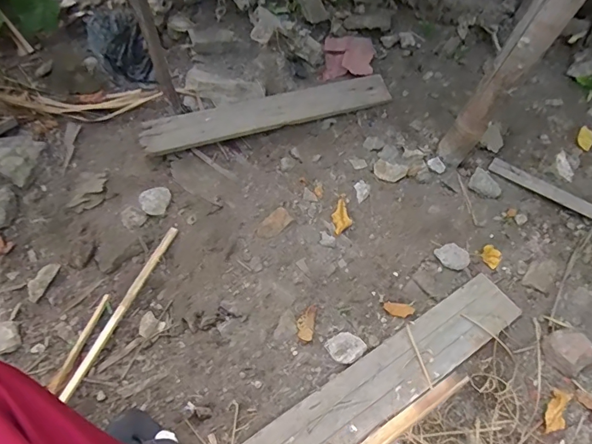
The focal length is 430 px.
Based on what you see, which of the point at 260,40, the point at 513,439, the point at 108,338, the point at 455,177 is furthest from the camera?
the point at 260,40

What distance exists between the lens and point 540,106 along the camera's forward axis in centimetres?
106.2

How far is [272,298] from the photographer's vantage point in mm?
839

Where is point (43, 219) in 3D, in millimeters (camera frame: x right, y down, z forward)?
(-533, -4, 927)

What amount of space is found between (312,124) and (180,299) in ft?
1.670

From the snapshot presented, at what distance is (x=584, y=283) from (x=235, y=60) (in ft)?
3.100

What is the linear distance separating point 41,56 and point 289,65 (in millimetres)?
626

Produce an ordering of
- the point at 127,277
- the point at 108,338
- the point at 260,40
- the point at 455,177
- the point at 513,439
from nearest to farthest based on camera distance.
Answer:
the point at 513,439, the point at 108,338, the point at 127,277, the point at 455,177, the point at 260,40

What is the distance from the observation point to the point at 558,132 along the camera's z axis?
102.7cm

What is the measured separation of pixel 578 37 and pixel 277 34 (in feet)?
2.546

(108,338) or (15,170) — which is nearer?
(108,338)

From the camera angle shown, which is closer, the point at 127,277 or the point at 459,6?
the point at 127,277

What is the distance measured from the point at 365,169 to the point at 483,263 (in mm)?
328

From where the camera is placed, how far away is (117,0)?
3.794ft

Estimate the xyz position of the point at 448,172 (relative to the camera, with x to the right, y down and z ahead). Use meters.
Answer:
(0.351, -0.113, 0.977)

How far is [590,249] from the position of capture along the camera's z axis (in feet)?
2.869

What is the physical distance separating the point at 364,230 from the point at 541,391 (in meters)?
0.441

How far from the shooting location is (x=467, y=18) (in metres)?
1.119

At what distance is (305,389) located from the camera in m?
0.753

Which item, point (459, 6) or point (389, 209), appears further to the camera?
point (459, 6)

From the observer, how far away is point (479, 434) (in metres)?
0.688

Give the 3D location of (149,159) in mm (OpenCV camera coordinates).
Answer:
(-325, -138, 971)

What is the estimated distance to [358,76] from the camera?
42.86 inches
